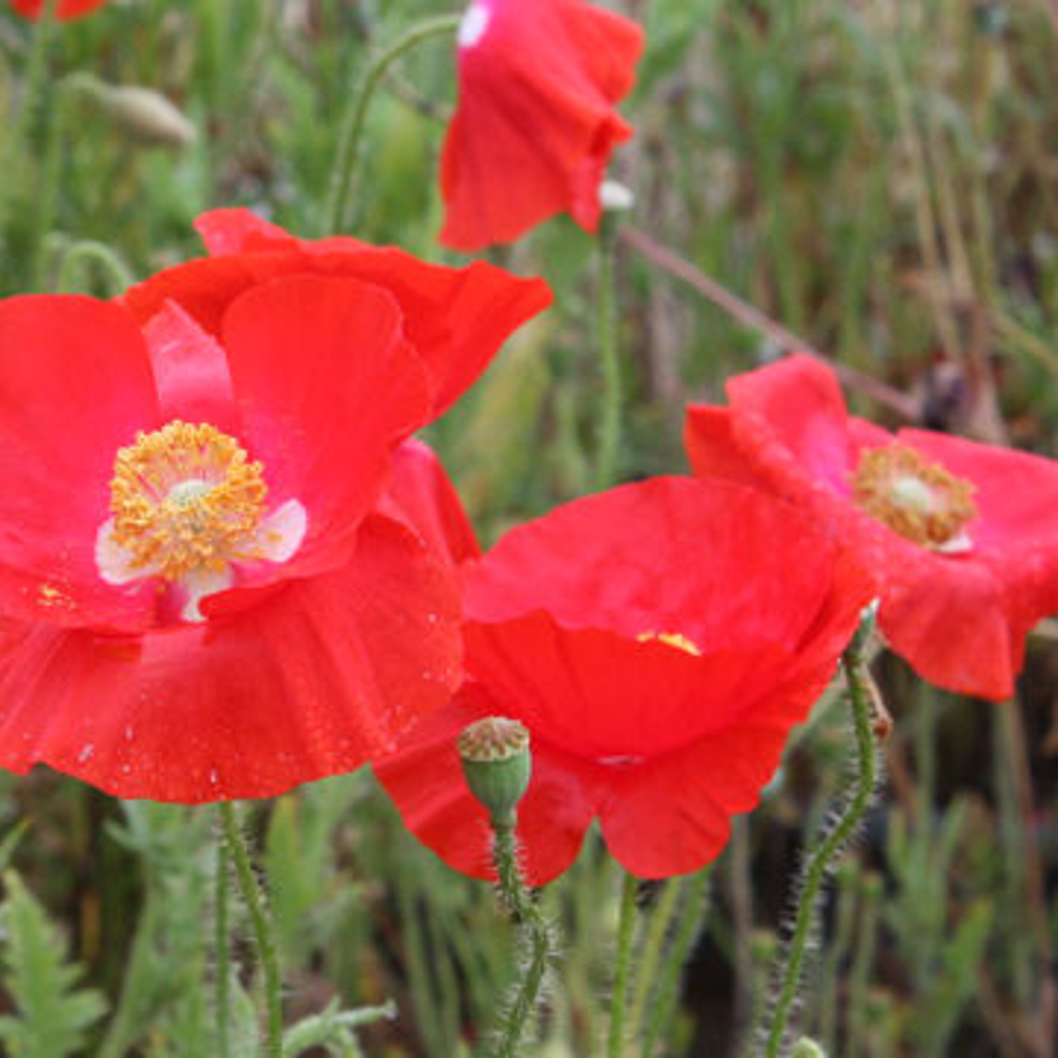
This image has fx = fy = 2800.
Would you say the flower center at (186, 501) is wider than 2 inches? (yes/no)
No
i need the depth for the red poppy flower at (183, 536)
13.3 inches
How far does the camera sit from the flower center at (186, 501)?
13.3 inches
